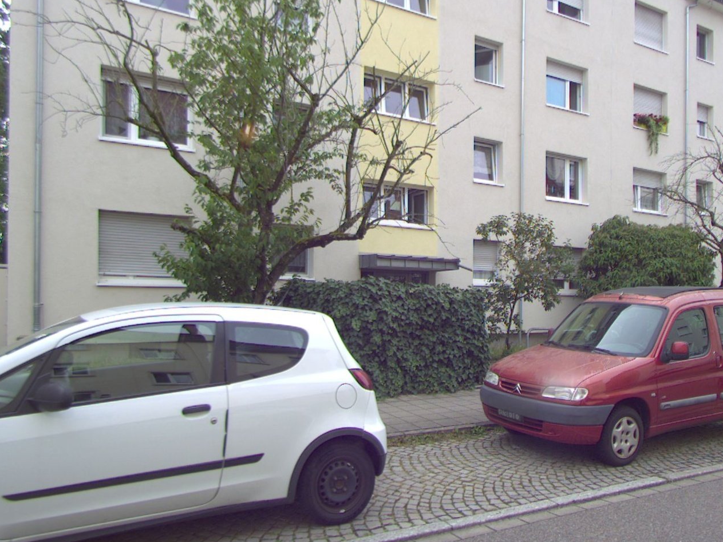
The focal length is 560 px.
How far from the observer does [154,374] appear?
466 cm

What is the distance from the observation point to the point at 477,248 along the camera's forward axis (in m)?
15.9

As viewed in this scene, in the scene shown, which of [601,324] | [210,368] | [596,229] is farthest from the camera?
[596,229]

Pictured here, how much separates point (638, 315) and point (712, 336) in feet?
4.69

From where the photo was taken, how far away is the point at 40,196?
11197 millimetres

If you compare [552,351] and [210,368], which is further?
[552,351]

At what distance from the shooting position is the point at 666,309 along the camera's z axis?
232 inches

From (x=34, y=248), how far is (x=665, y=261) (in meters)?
14.4

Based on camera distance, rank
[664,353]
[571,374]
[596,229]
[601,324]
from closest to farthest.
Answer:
[571,374], [664,353], [601,324], [596,229]

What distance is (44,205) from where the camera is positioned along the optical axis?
11206 millimetres

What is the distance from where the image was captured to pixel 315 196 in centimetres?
1357

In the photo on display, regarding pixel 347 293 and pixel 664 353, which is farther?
pixel 347 293

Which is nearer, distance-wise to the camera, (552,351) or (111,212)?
(552,351)

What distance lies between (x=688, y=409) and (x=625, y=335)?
1378 mm

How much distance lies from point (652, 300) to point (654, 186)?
15365mm

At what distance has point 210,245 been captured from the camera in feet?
32.7

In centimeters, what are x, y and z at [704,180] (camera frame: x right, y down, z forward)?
(1297, -329, 2050)

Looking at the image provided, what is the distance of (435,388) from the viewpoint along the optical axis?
8.70 meters

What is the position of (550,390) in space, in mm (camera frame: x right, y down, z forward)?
(1880, 1139, 5404)

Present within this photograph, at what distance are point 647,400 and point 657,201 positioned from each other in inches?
639

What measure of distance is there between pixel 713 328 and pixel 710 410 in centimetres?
93

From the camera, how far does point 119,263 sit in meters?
11.9

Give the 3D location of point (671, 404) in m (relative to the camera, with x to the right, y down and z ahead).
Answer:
(3.33, 1.37, 5.75)
